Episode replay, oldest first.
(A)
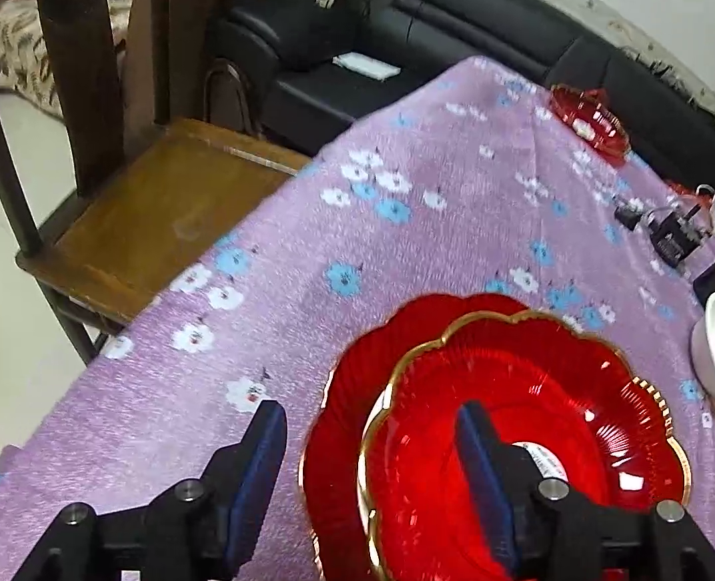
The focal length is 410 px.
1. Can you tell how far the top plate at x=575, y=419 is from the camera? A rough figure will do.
18 centimetres
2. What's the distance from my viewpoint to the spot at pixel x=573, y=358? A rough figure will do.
19 centimetres
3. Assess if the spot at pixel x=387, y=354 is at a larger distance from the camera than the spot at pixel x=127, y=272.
no
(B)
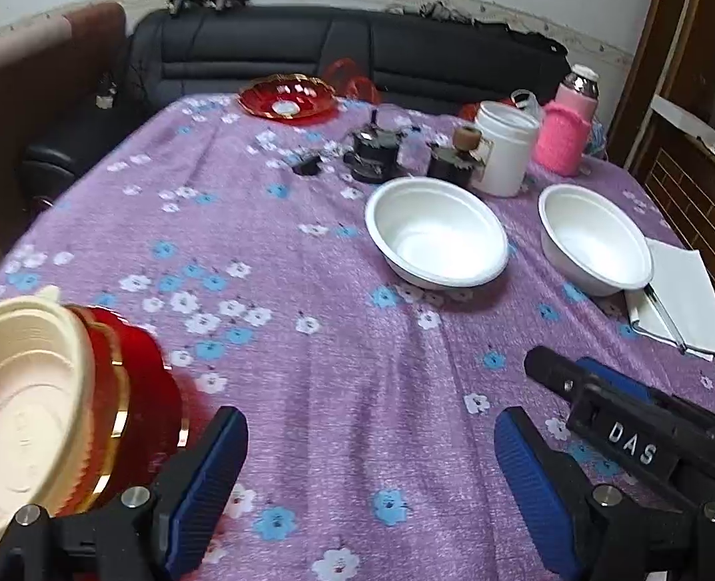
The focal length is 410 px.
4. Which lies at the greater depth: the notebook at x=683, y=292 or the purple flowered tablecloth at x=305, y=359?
the notebook
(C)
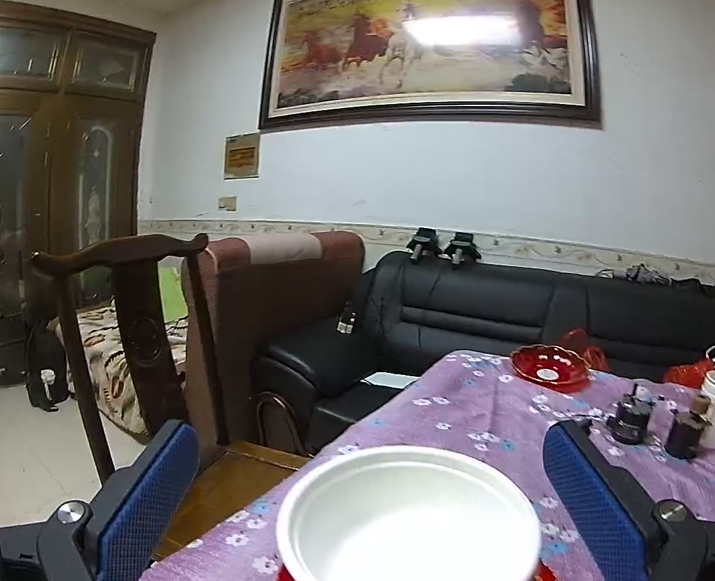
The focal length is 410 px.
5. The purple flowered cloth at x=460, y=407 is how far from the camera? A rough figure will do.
62 centimetres
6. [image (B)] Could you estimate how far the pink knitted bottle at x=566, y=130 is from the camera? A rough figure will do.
55 centimetres
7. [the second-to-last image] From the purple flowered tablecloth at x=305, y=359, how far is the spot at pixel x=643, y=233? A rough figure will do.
53 centimetres
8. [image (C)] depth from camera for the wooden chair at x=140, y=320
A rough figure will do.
71 centimetres
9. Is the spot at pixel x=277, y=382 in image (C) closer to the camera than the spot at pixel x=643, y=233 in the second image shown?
no
